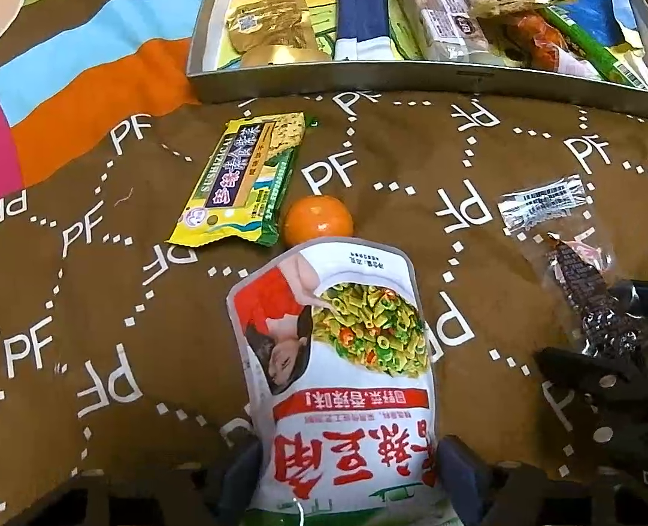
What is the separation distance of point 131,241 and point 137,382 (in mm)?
86

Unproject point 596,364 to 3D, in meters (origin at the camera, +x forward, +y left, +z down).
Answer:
(0.147, -0.107, 0.036)

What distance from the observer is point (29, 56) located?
276 mm

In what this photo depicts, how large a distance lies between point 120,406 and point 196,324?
0.049 meters

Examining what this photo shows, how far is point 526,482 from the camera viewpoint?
0.080 m

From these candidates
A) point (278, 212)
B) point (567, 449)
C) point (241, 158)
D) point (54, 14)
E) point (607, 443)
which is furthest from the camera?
point (54, 14)

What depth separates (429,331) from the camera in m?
0.185

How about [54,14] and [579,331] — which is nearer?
[579,331]

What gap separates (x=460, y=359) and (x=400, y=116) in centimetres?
15.2

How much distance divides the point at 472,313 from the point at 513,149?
110 mm

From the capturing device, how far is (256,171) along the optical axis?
0.764 ft

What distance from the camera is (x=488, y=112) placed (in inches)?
10.00

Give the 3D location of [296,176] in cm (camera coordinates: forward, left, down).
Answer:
(24.5, 1.6, -4.9)

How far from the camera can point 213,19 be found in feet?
0.994

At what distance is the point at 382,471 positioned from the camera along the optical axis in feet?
0.426

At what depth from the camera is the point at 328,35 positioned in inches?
11.91

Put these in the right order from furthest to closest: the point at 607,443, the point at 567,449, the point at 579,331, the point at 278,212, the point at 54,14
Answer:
the point at 54,14 > the point at 278,212 > the point at 579,331 > the point at 567,449 > the point at 607,443

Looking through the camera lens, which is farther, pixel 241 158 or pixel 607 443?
pixel 241 158

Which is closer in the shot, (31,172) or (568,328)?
(568,328)

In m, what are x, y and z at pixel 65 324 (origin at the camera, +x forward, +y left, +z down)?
(0.199, 0.133, 0.026)

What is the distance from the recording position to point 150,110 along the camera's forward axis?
27.9cm

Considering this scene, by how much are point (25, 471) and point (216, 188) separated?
16.7 cm

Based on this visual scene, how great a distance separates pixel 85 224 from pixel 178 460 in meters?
0.156
